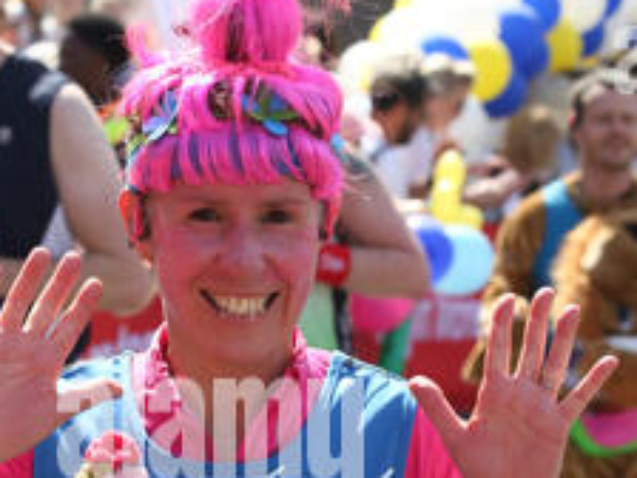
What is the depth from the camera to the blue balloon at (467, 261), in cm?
934.4
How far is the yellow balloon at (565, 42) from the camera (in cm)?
1497.7
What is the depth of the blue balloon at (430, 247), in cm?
914.1
